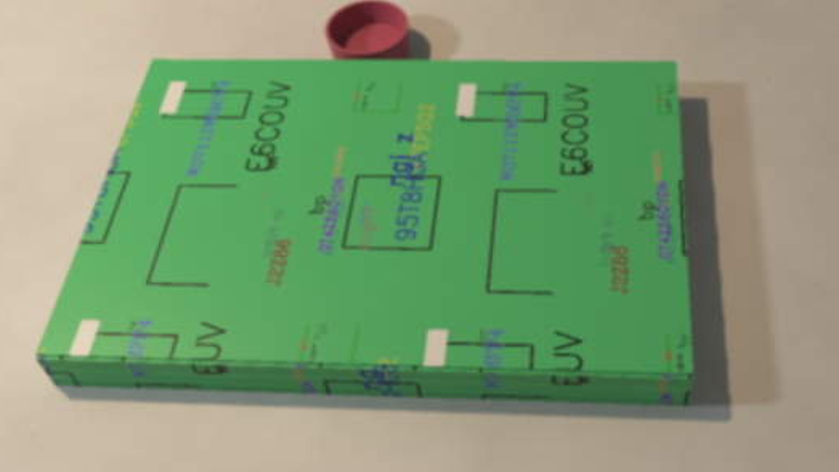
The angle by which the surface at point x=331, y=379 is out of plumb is 0 deg.
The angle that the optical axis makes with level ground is 50 deg.
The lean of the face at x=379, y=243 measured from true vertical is 90 deg.
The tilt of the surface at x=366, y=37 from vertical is 90 deg.
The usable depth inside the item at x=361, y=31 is 0.009 m.
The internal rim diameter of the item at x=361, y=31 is 0.028 m.
